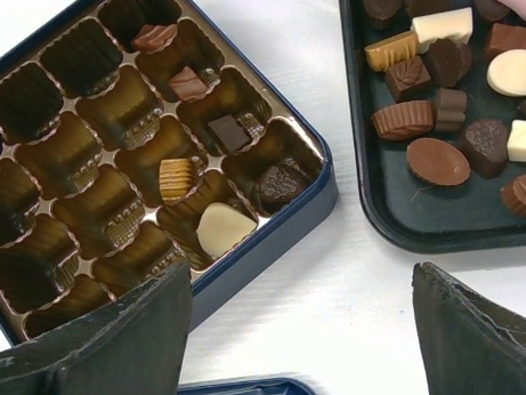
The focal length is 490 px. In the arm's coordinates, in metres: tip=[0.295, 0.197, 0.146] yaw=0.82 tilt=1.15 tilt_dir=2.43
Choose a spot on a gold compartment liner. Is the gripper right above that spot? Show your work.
Gold compartment liner: at (37, 174)
Spot straight below the gripper: (323, 309)
Gap right in the picture ≈ -0.164 m
Gap up in the picture ≈ 0.075 m
Picture right, in the arm's axes = (cos(yaw), sin(yaw)) = (cos(0.82), sin(0.82)) = (0.682, 0.731)
Picture up, in the arm's axes = (-sin(yaw), cos(yaw)) = (-0.731, 0.682)
Move = gap right × picture right + gap up × picture up = -0.164 × (0.682, 0.731) + 0.075 × (-0.731, 0.682) = (-0.167, -0.069) m
Target = tip + move = (0.295, 0.197) + (-0.167, -0.069) = (0.128, 0.128) m
Distance to move = √((-0.167)² + (-0.069)²) = 0.181 m
Lined up (within 0.02 m)? 0.181 ≥ 0.02, so no
